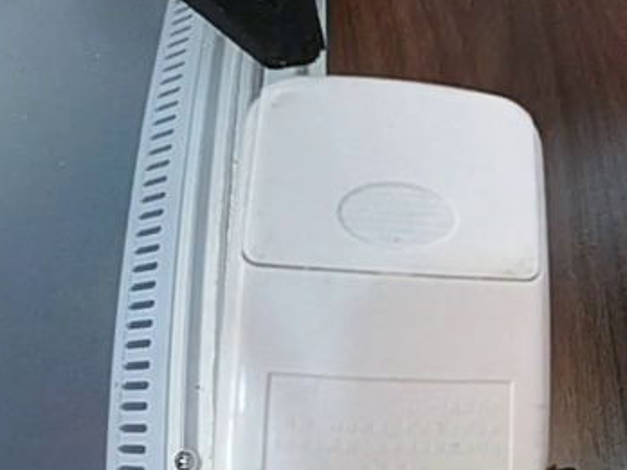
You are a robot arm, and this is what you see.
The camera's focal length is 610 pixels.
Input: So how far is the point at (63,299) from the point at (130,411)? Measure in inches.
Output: approx. 3.6 in
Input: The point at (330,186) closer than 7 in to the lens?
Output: yes
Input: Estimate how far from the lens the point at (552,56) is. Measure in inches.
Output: approx. 11.1 in
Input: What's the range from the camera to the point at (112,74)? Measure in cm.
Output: approx. 42.7 cm
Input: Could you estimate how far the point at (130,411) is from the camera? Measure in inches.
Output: approx. 11.9 in
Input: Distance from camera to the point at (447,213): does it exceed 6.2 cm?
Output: yes
